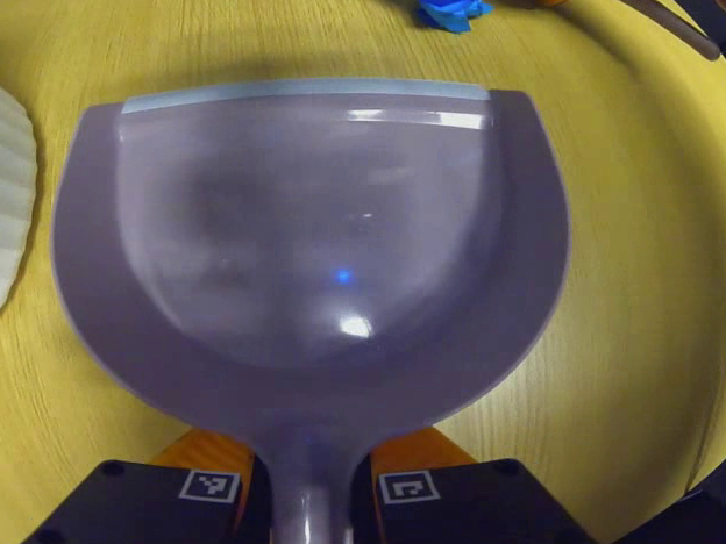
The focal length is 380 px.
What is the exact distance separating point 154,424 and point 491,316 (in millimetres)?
157

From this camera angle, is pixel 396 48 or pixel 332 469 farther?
pixel 396 48

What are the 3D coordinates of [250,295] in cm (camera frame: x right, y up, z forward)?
(-4.4, -1.1, 14.2)

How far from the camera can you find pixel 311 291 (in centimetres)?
14.5

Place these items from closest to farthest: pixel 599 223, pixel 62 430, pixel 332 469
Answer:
pixel 332 469
pixel 62 430
pixel 599 223

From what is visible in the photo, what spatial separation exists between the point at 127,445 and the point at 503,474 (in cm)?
16.5

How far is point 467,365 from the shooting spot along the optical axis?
126 mm

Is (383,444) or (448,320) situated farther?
(448,320)

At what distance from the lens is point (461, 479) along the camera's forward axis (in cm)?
7.5

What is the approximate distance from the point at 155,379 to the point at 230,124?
4.64 inches

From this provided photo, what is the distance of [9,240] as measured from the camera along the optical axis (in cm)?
11.1

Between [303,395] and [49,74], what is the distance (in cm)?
26.1

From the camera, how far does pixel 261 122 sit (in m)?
0.138

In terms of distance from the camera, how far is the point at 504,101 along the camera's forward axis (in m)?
0.147

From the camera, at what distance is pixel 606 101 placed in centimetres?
19.4

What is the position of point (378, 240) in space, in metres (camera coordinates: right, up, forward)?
(0.007, 0.015, 0.150)

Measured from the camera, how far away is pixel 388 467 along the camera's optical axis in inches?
3.46

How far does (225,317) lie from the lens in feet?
0.456

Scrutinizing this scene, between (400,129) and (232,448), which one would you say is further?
(400,129)

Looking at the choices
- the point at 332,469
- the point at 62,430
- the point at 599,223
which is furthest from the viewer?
the point at 599,223

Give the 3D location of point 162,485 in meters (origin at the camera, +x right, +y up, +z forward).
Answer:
(-0.044, -0.059, 0.065)

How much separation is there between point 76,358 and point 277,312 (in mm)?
108

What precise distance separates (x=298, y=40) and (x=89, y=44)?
14.2cm
